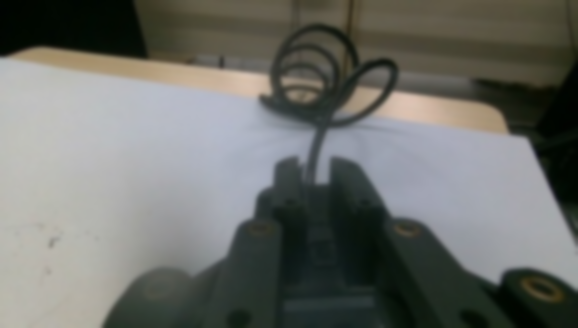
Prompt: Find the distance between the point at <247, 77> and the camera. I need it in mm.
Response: 423

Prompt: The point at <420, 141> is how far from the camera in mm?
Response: 271

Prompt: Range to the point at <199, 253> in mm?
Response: 190

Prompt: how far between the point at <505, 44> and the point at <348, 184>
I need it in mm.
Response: 1386

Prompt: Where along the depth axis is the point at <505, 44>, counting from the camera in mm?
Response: 1121

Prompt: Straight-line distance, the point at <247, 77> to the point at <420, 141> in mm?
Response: 257

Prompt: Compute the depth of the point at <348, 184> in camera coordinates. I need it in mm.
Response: 92

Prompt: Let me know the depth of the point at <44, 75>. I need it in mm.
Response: 412

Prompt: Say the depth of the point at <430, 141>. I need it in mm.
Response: 270

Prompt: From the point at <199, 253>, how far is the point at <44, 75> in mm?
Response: 404

